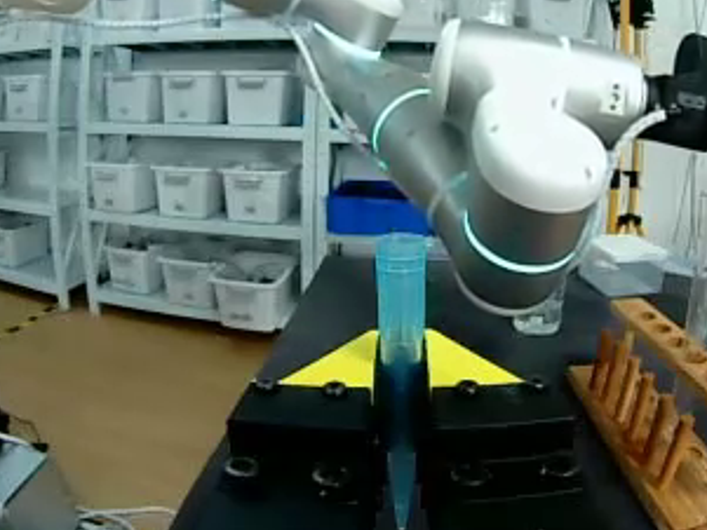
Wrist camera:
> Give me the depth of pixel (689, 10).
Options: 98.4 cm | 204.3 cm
204.3 cm
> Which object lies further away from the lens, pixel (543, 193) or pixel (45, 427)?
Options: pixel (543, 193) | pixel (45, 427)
pixel (45, 427)
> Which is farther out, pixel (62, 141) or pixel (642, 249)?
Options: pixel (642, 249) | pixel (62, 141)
pixel (62, 141)
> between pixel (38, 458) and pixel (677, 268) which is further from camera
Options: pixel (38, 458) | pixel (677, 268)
pixel (38, 458)
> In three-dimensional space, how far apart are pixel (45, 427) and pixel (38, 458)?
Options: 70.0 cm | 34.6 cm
70.0 cm
